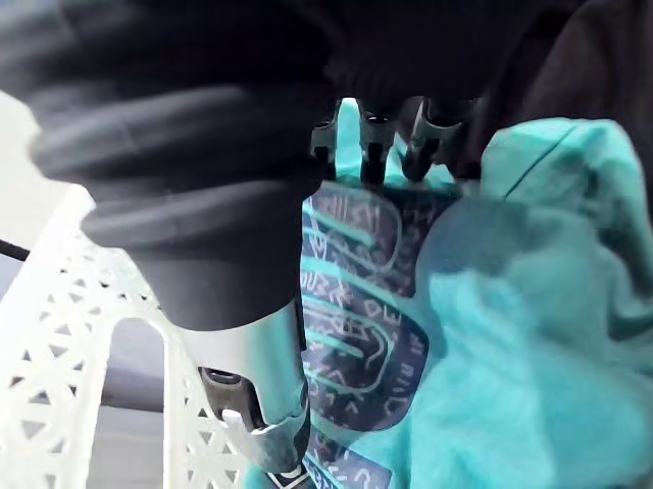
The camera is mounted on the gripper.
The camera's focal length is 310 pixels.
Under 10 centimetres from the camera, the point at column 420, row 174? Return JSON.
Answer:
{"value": false}
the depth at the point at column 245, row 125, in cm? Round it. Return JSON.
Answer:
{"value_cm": 5}
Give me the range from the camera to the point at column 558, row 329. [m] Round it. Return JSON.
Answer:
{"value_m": 0.11}
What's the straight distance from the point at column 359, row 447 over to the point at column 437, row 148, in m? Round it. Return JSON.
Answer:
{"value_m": 0.13}
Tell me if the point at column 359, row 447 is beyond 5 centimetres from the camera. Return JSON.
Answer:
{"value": true}
